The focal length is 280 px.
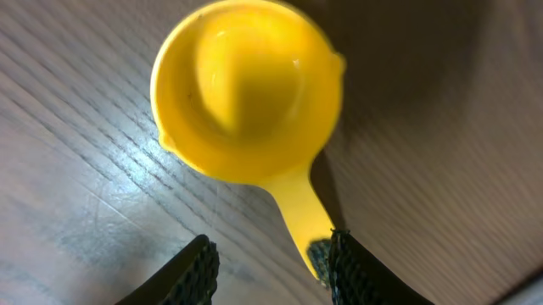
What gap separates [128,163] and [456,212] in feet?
0.58

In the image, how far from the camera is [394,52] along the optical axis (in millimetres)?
125

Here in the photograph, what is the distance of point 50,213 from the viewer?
13.3cm

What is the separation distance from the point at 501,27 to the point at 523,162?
0.07 meters

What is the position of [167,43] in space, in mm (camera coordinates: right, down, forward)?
(-40, -41, 102)

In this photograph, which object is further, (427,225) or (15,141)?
(427,225)

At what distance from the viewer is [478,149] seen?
14.5 cm

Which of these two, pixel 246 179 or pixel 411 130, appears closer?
pixel 246 179

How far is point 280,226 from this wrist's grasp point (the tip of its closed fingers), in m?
0.05

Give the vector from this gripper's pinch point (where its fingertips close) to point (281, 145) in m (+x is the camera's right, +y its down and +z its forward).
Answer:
(0.004, -0.037, 0.028)

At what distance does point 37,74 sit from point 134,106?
0.130ft

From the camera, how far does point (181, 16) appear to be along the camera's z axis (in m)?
0.11

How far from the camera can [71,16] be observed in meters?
0.11

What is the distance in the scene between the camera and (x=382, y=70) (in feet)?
0.42

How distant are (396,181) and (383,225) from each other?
0.03 meters

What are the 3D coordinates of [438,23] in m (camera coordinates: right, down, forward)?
(0.074, -0.059, 0.123)

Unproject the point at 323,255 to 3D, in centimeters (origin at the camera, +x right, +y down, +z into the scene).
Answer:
(2.7, 5.6, 15.0)

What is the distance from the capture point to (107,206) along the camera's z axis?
0.14 m

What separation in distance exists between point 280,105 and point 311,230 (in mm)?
68

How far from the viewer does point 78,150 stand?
12.5 centimetres

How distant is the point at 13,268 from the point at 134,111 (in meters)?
0.11

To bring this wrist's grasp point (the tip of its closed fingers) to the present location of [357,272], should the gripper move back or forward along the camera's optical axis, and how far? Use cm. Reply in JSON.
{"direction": "back", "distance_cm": 2.4}

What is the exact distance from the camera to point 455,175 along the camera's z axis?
0.486ft

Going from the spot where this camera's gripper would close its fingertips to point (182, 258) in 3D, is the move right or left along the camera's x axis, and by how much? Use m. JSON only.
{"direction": "left", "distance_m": 0.024}

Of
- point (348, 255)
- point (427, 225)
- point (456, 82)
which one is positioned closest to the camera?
point (348, 255)

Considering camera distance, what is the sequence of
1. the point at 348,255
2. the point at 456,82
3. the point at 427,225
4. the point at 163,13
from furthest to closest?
the point at 427,225 > the point at 456,82 > the point at 163,13 > the point at 348,255
